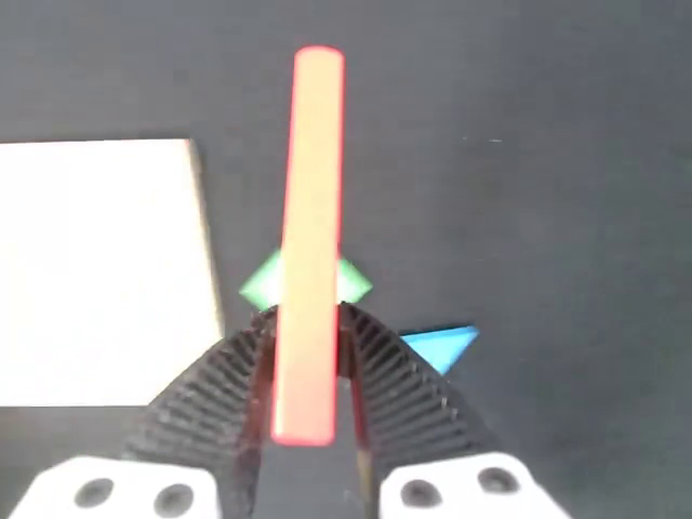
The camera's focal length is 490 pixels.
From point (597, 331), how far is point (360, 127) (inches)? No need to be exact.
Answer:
Close to 6 in.
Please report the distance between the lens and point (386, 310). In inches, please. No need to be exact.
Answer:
The camera is 9 in from point (386, 310).
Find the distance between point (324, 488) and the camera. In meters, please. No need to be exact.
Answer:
0.26 m or so.
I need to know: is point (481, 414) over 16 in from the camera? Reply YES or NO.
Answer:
NO
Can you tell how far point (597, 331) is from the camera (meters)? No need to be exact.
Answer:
The depth is 0.23 m.
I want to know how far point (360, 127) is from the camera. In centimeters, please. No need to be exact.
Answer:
Looks like 20 cm.
